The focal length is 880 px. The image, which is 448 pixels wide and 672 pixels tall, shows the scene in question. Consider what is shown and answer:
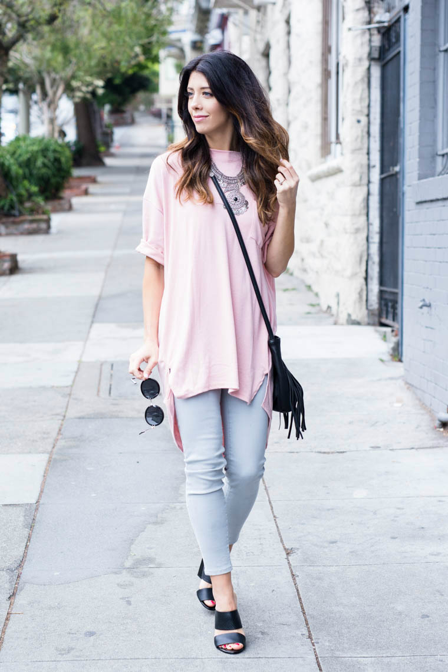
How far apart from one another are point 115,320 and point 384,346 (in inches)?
114

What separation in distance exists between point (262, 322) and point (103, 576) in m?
1.25

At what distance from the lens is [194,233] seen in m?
2.85

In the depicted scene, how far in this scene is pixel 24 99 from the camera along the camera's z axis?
1342 inches

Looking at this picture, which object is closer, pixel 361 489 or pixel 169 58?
pixel 361 489

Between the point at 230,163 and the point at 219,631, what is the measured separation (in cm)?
155

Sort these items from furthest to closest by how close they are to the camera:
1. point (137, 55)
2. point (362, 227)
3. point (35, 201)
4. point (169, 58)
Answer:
1. point (169, 58)
2. point (137, 55)
3. point (35, 201)
4. point (362, 227)

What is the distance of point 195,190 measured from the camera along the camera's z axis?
9.41ft

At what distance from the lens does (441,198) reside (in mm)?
5363

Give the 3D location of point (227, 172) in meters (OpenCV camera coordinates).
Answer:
(0.01, -0.55, 2.96)

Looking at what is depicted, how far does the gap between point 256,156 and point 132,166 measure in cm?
3354

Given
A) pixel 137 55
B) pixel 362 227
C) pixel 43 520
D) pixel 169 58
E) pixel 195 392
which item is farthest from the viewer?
pixel 169 58

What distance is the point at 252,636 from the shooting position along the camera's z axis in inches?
117

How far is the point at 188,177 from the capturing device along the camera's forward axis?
113 inches

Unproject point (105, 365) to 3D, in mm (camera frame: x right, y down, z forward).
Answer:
(-959, 240, 7117)

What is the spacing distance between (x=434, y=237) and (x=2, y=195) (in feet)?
42.3

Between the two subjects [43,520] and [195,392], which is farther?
[43,520]

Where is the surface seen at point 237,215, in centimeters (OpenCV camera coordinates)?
(5, -40, 289)

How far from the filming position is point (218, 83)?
9.41 ft

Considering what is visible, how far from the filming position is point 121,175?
3108cm

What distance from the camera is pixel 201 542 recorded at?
2.91 metres

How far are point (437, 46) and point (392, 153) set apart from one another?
209 centimetres
